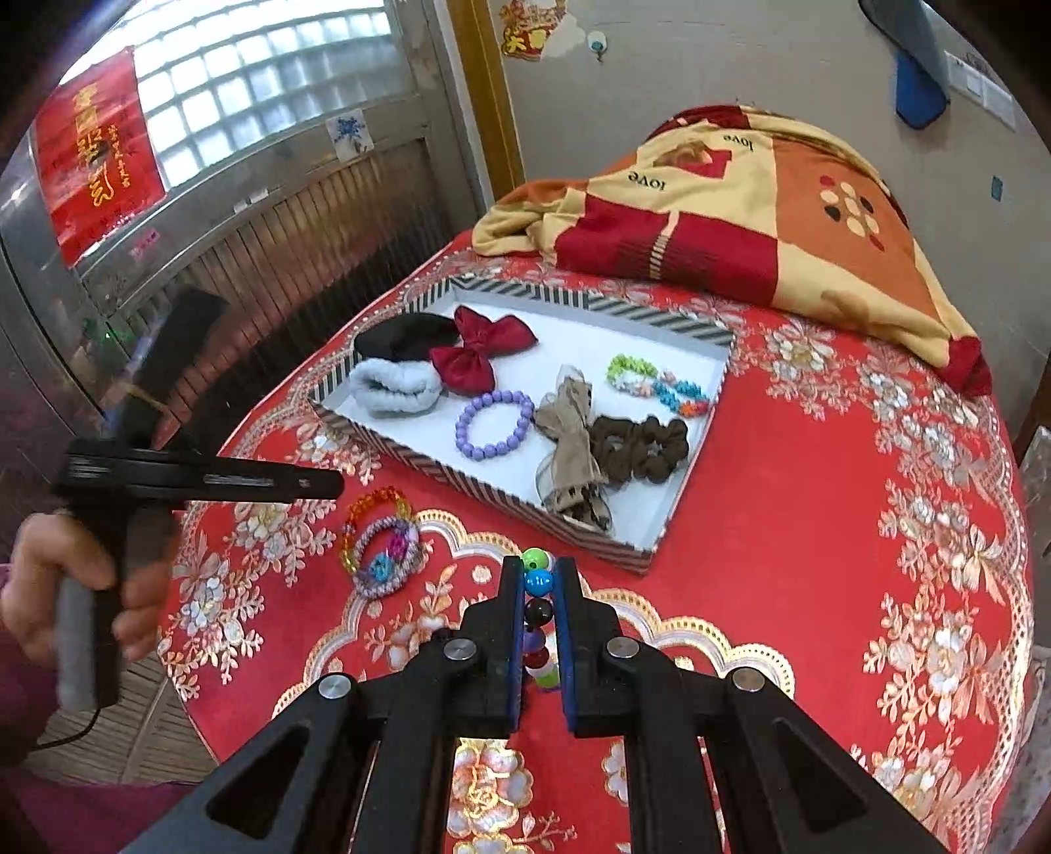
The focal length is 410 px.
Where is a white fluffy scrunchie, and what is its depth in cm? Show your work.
Location: (385, 387)
Endpoints: (394, 362), (394, 412)
Size in pixels = 412 − 362 = 50 px
Physical size ≈ 4.3 cm
Distance = focal length × physical size / size in pixels = 410 × 4.3 / 50 = 35.3 cm
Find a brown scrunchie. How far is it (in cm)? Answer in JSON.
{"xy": [648, 449], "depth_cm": 26.7}
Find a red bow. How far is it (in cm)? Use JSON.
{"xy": [465, 368], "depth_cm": 35.0}
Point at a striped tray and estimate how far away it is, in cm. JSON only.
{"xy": [709, 333], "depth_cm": 32.2}
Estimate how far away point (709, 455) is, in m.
0.279
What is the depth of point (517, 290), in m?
0.409
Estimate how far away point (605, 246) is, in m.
0.429
